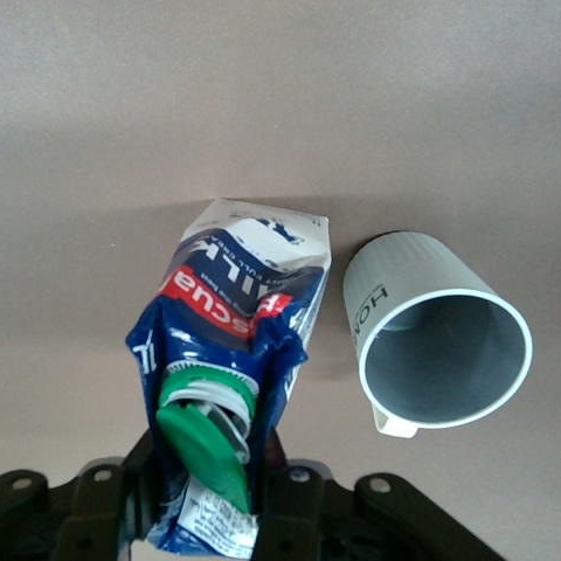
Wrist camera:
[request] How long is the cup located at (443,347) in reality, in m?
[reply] 0.112 metres
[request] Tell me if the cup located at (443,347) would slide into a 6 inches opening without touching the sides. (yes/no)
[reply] yes
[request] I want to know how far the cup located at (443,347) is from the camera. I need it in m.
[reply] 0.291 metres
